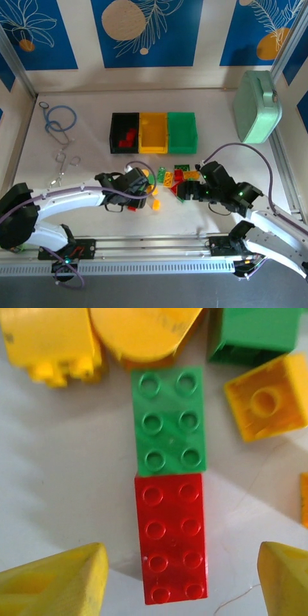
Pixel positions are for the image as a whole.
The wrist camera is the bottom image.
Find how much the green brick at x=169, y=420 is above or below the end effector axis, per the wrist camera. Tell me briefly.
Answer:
4 centimeters up.
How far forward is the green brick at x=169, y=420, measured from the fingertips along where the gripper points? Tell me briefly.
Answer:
Roughly 4 centimeters.
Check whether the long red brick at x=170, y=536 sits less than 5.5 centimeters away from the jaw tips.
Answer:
Yes.
